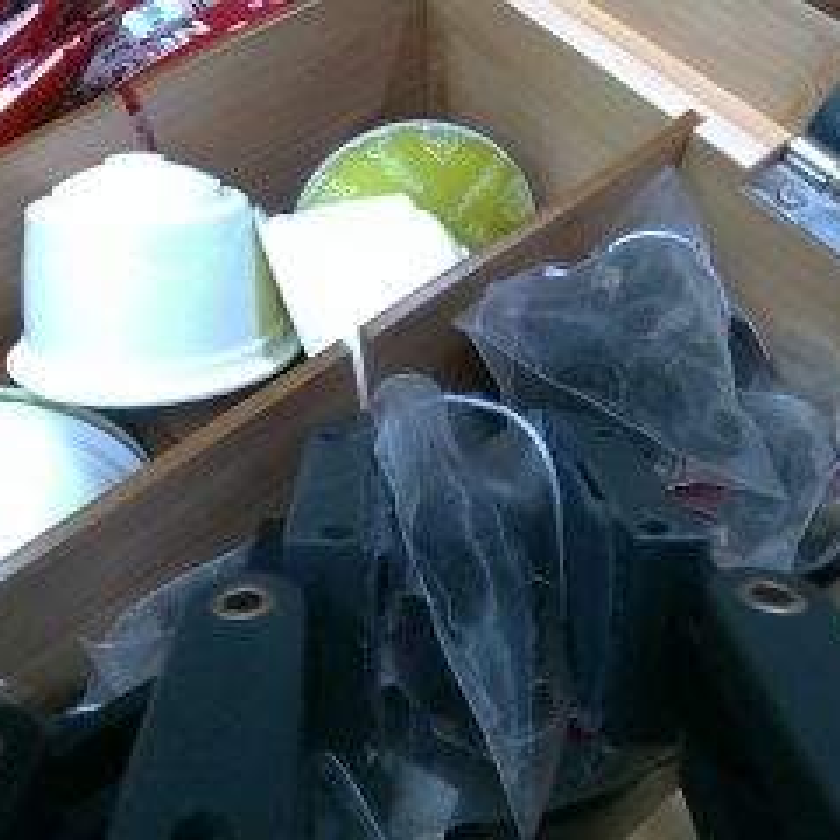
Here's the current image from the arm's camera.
Input: Would a 0.02 meters slot accommodate the cup at column 155, row 316 widthwise? (Y/N)
Output: N
